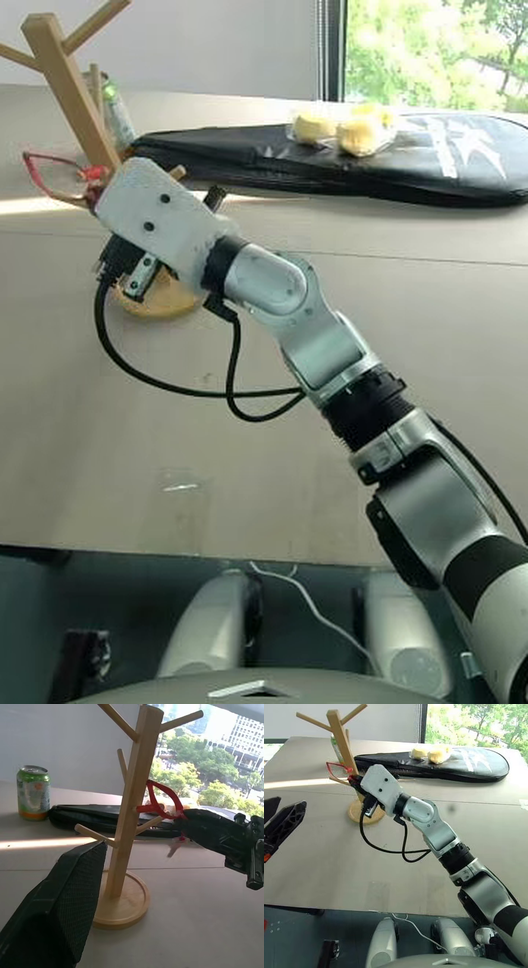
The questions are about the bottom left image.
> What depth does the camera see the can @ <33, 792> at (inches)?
The can @ <33, 792> sits about 17.4 inches away.
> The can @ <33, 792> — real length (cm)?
That's around 11.6 centimetres.
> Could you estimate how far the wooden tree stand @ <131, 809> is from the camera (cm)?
Looks like 24.2 centimetres.
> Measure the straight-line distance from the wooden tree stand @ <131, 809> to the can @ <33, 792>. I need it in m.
Approximately 0.314 metres.
